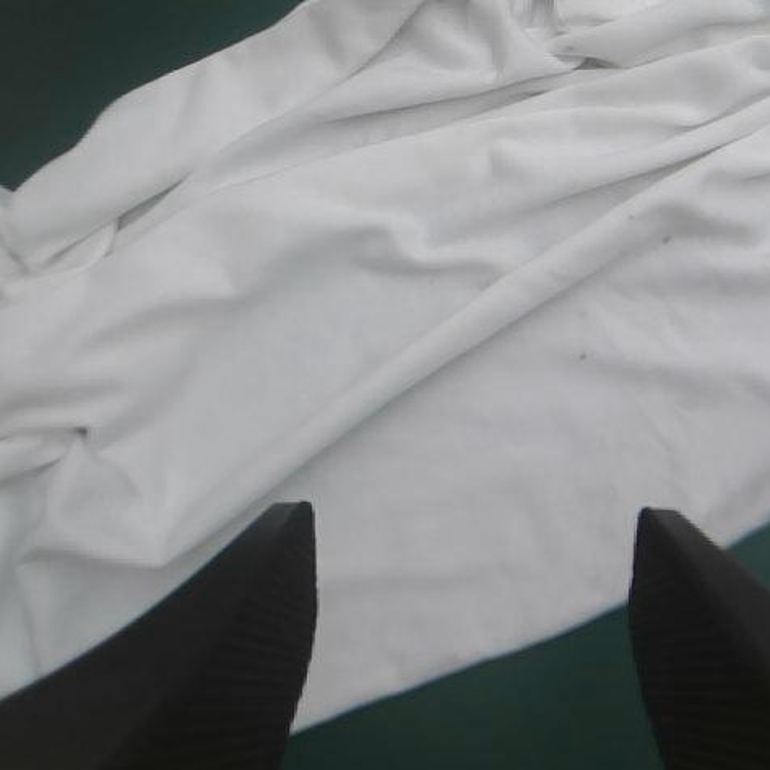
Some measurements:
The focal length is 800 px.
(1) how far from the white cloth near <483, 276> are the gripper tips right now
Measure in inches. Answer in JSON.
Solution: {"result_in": 8.0}
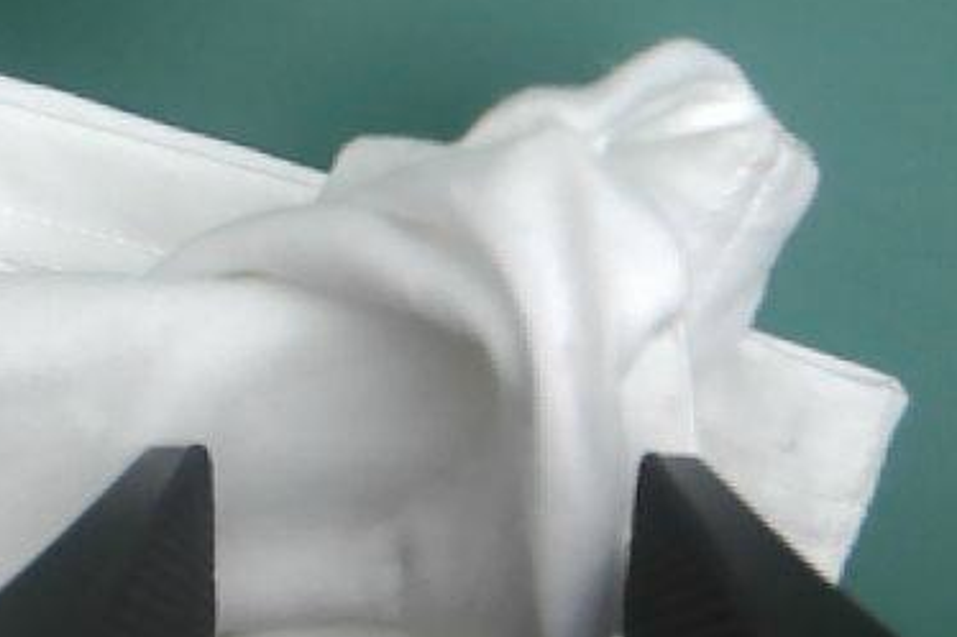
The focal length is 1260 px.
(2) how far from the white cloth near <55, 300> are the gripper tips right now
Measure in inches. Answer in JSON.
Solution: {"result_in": 2.0}
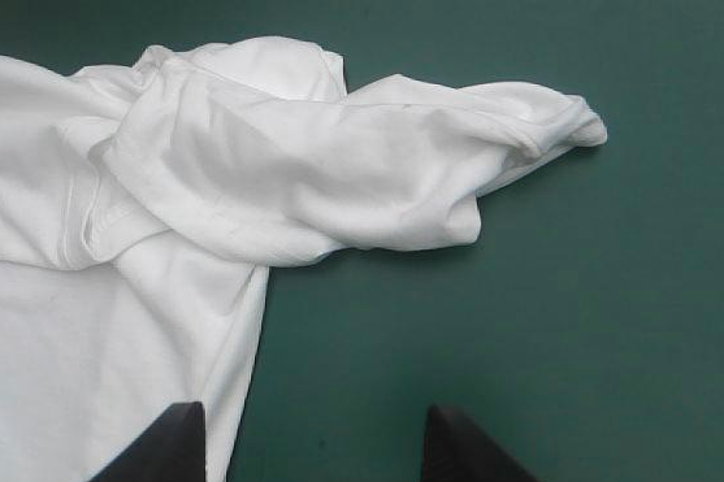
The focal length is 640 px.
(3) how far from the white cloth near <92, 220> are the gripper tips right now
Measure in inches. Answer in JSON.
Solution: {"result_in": 12.0}
